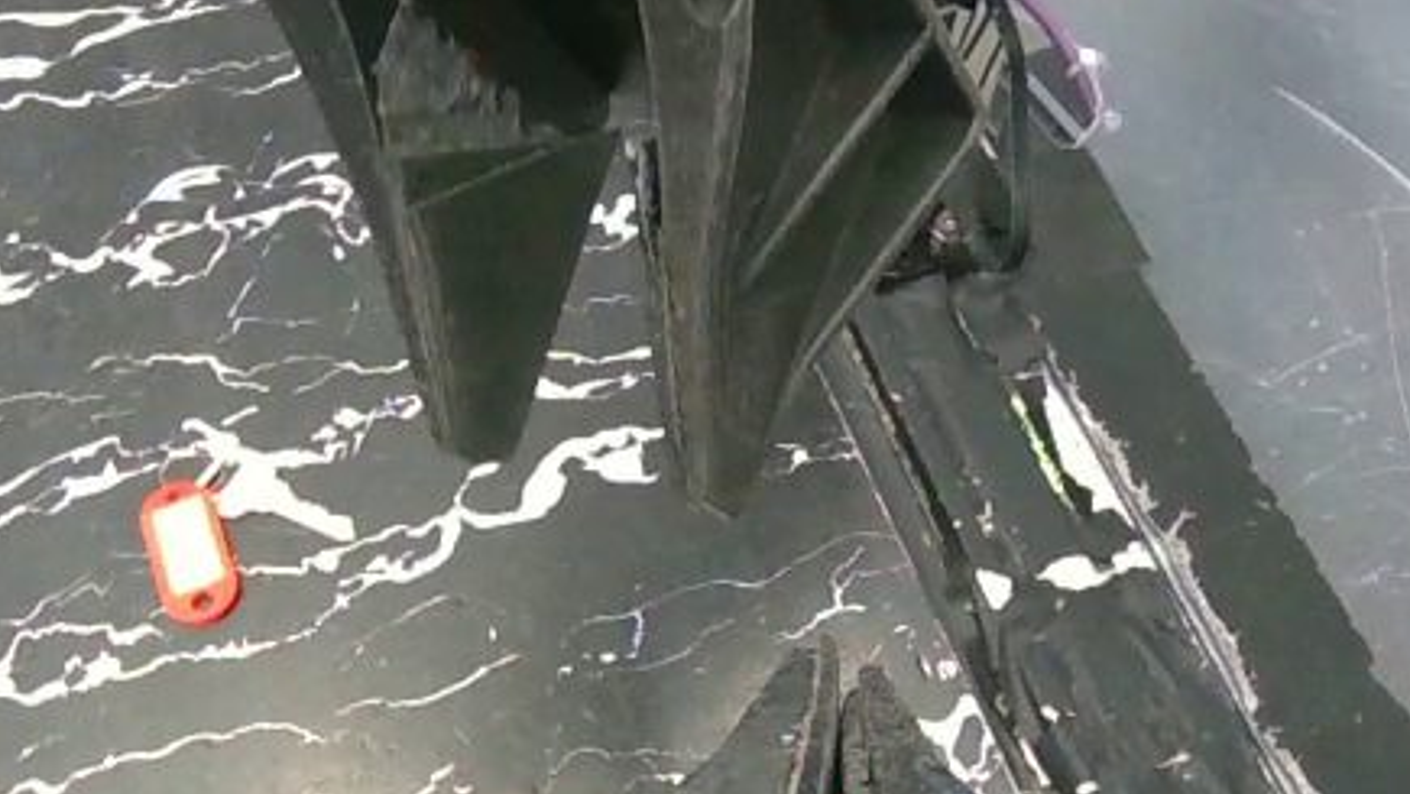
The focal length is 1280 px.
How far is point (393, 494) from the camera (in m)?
0.409
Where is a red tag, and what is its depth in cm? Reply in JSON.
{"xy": [179, 523], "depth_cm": 39.1}
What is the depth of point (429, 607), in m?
0.392
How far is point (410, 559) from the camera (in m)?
0.399
